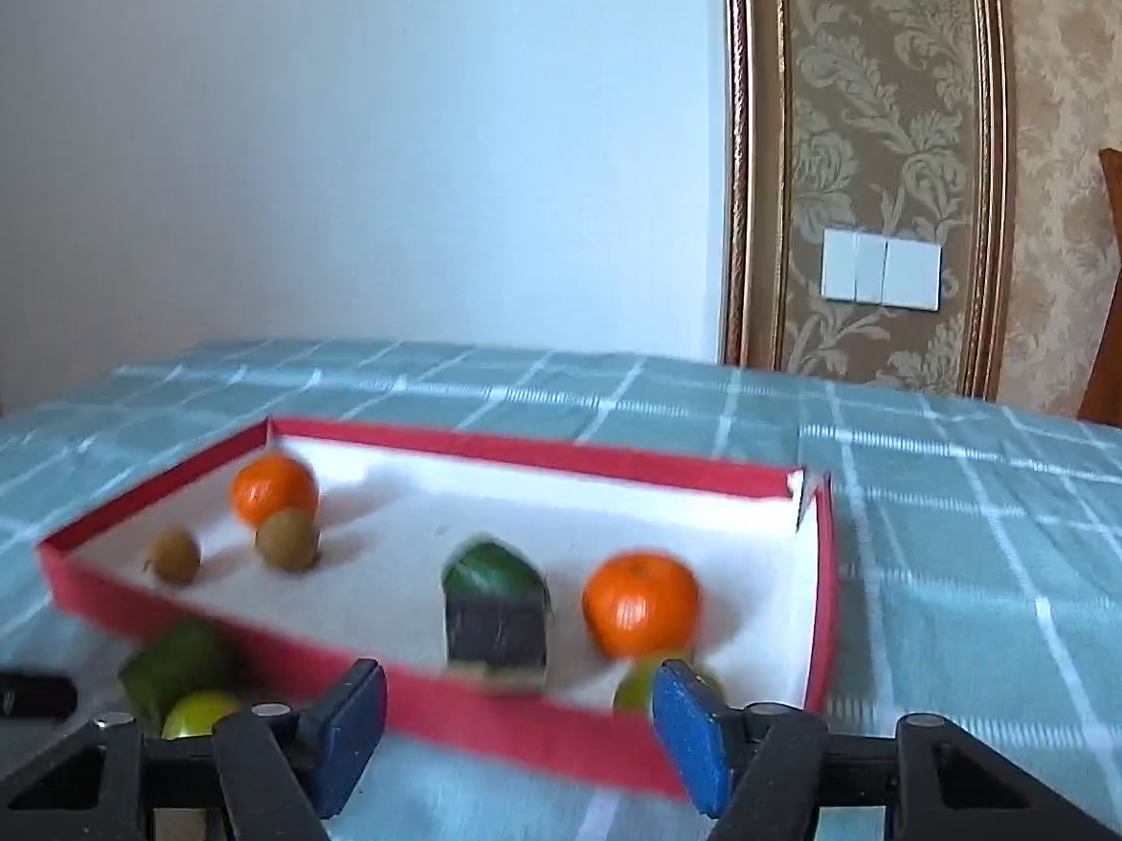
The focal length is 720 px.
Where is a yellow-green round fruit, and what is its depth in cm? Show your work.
Location: (285, 542)
Opposite edges: (286, 509), (286, 571)
Apparent size = 571 − 509 = 62 px
Actual size ≈ 2.7 cm
Depth = focal length × actual size ÷ apparent size = 720 × 2.7 ÷ 62 = 31.4 cm
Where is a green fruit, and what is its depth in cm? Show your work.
Location: (482, 567)
Opposite edges: (446, 564), (541, 575)
Apparent size = √((541 − 446)² + (575 − 564)²) = 96 px
Actual size ≈ 3.6 cm
Depth = focal length × actual size ÷ apparent size = 720 × 3.6 ÷ 96 = 27.0 cm
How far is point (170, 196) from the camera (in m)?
0.921
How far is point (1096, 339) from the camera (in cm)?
85.1
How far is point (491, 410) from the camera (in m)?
0.540
